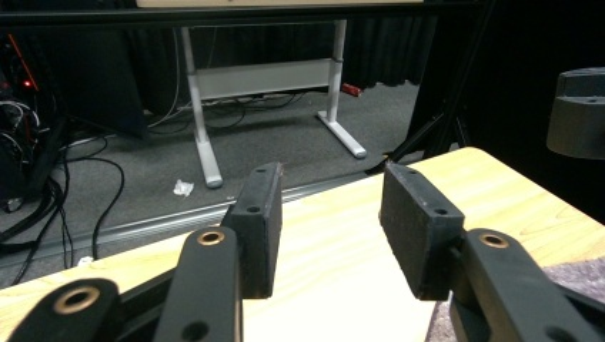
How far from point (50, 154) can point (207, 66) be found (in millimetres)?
835

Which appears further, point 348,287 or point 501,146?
point 501,146

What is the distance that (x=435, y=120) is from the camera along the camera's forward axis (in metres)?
1.40

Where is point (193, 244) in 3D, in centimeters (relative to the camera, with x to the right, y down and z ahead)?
(-2.3, 1.5, 6.5)

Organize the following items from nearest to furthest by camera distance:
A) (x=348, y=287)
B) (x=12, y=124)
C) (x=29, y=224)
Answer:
(x=348, y=287) < (x=29, y=224) < (x=12, y=124)

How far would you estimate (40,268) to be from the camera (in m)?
1.00

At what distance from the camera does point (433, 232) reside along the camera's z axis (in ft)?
0.24

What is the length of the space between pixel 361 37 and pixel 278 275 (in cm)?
204.3

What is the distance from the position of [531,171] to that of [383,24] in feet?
4.58

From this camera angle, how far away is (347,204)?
423 mm

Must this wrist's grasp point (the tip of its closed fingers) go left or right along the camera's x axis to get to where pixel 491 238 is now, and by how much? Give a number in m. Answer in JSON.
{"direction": "right", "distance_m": 0.033}

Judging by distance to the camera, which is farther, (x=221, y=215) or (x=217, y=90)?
(x=217, y=90)

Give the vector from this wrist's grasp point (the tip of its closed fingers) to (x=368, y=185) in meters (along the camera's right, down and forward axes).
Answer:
(0.087, 0.014, 0.341)

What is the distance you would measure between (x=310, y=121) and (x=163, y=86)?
0.85 m

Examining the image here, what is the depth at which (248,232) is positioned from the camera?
0.07 m

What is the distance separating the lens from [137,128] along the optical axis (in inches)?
53.42

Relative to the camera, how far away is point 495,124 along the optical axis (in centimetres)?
125.3

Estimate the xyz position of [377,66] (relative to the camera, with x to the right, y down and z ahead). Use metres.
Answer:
(0.540, -0.765, 2.243)

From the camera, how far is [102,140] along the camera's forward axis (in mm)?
1605

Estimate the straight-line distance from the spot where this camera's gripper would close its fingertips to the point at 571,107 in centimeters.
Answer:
10.8

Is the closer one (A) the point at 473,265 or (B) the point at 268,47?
(A) the point at 473,265

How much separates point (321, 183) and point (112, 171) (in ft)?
3.16

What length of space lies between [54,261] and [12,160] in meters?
0.40

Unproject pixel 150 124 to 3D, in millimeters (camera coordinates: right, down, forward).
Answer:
(-850, -262, 1722)

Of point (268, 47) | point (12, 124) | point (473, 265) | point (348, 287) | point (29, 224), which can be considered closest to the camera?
point (473, 265)

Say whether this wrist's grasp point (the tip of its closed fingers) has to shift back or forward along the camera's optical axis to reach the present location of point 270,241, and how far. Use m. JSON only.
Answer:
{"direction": "back", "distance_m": 0.034}

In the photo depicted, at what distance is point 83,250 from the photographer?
1.06 m
